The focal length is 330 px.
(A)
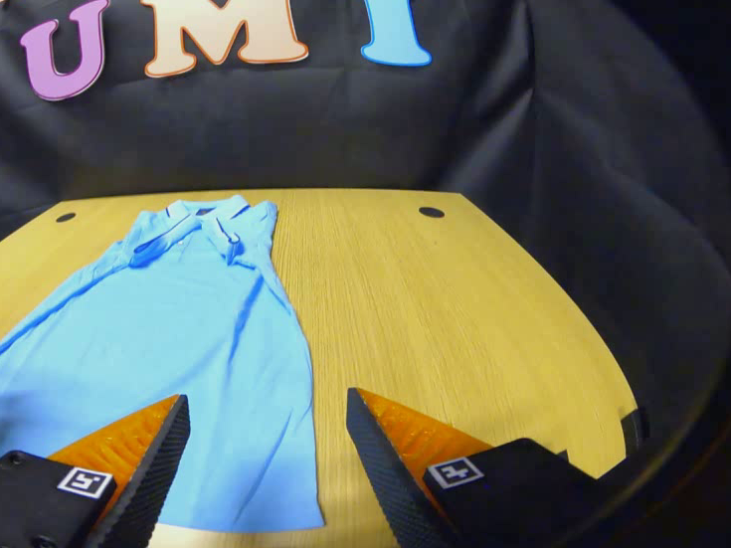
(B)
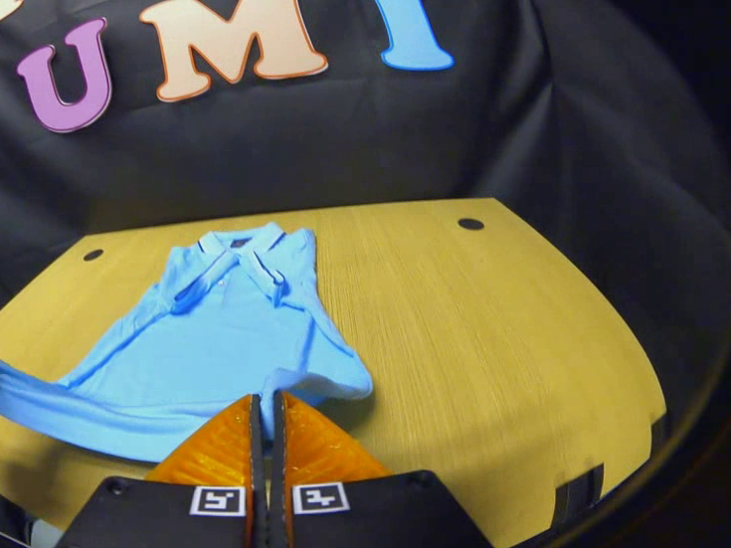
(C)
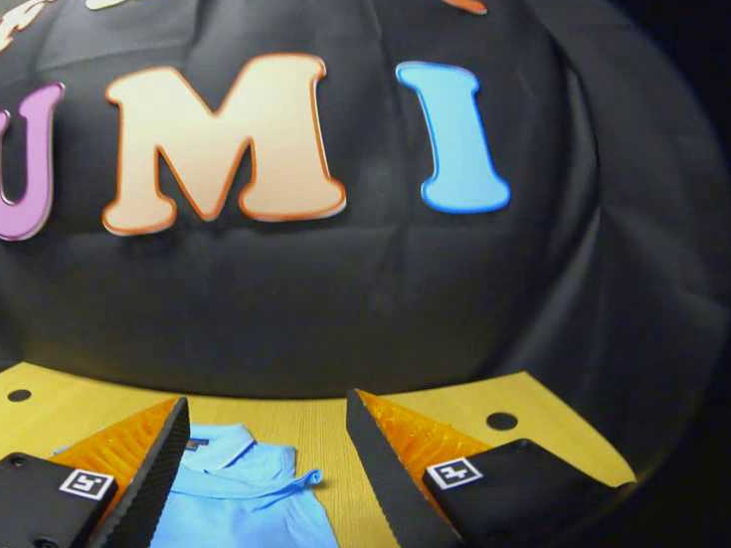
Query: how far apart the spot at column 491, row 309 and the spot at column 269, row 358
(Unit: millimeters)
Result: 390mm
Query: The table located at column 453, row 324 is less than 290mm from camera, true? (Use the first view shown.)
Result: No
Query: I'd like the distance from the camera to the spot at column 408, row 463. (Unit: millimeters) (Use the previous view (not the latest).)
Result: 237mm
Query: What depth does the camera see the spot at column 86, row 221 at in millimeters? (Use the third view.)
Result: 336mm
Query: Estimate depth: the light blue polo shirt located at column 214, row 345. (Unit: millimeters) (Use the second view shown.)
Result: 346mm
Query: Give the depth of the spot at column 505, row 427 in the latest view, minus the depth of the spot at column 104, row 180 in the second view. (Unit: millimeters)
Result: -117mm
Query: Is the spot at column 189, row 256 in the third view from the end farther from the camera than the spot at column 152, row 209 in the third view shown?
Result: Yes
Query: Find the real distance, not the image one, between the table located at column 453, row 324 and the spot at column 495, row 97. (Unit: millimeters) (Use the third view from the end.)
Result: 704mm
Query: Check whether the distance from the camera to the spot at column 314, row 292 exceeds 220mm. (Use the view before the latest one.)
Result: Yes
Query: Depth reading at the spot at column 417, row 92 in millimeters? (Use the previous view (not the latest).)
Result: 583mm
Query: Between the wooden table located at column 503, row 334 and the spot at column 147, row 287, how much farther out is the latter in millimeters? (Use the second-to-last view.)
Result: 60mm
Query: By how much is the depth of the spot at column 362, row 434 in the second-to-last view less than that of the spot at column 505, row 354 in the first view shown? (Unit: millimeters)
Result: 70mm
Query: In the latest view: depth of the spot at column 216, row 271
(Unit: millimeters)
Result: 410mm
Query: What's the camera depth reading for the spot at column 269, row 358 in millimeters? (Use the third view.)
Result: 461mm
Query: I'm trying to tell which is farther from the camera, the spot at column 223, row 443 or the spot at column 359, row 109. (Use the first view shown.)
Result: The spot at column 359, row 109
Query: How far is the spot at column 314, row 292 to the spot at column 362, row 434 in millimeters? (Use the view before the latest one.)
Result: 230mm
